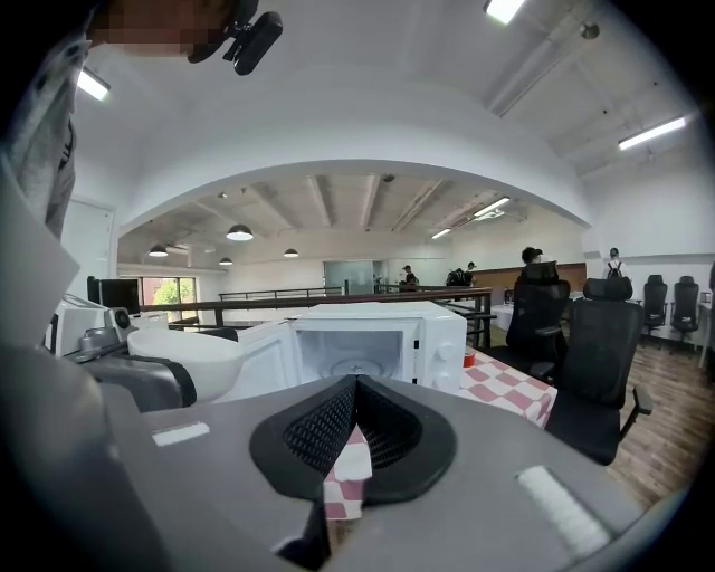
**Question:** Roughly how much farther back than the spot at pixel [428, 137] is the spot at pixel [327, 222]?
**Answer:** Just about 3.8 m.

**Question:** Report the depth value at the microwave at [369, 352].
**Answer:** 0.6 m.

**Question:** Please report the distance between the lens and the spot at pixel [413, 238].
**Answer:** Maybe 5.2 m.

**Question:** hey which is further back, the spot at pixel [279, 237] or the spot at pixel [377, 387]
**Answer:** The spot at pixel [279, 237], by depth.

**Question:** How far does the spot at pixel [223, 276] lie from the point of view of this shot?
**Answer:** Around 4.9 m.

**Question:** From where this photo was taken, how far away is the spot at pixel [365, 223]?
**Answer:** 5.1 m from the camera.

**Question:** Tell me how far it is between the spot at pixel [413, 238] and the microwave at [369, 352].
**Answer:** Straight line: 5.3 m.

